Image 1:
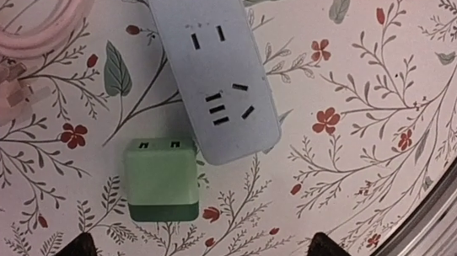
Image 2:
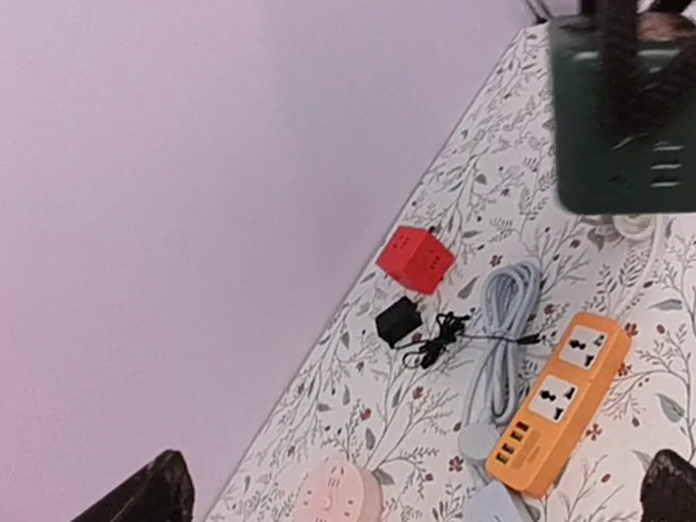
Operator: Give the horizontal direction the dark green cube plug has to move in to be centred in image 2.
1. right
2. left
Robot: 2.
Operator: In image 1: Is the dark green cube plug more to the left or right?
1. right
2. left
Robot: 2.
